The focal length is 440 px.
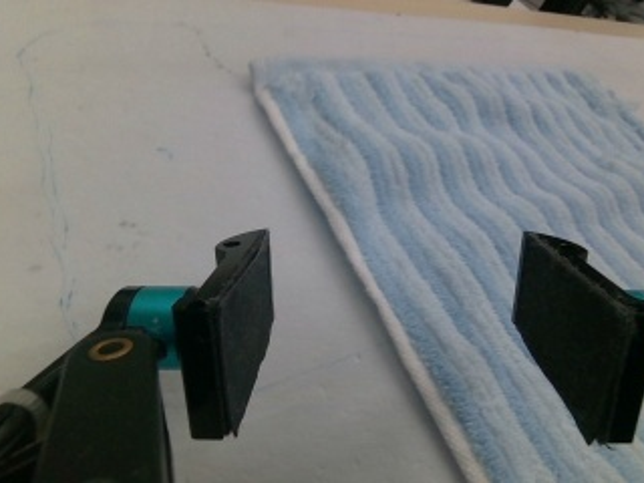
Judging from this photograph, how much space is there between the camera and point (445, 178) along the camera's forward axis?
196 millimetres

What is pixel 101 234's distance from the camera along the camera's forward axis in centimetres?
13.4

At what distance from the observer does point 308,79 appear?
21.5 centimetres

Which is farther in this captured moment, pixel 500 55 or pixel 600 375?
pixel 500 55

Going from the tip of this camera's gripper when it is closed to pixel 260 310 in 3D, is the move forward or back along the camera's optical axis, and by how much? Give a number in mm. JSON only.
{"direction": "back", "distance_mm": 24}

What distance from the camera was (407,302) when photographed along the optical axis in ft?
0.485

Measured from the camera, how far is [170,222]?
143mm

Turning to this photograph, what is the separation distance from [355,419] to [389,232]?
0.072 m

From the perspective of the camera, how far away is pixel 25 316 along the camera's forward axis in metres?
0.115

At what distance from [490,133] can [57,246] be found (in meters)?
0.204

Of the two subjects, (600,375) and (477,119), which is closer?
(600,375)

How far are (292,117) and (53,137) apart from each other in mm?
89

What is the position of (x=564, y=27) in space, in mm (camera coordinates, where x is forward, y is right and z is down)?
(380, 221, -195)

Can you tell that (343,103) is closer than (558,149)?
Yes

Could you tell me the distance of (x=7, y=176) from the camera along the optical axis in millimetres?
138

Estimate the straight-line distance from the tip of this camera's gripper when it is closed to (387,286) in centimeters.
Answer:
3.8

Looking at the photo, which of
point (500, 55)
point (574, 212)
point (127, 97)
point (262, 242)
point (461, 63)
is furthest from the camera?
point (500, 55)

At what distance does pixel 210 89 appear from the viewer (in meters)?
0.190

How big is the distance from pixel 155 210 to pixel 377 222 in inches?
3.08

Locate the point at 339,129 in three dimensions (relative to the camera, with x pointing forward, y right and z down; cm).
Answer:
(19.6, 0.8, -5.0)

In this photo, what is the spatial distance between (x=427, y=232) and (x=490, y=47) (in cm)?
20.4

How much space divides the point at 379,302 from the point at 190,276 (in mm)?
60

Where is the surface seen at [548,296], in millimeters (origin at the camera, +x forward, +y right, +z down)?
(86, 46, 11)

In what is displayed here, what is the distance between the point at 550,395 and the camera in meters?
0.139

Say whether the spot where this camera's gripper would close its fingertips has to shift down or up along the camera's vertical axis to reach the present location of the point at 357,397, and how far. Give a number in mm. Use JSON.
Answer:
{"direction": "down", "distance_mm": 37}

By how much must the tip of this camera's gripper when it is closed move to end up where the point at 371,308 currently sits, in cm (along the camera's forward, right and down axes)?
(3.0, -0.1, 1.5)

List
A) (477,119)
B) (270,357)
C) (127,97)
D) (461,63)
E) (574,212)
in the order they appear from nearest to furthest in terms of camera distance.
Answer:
(270,357) < (127,97) < (574,212) < (477,119) < (461,63)
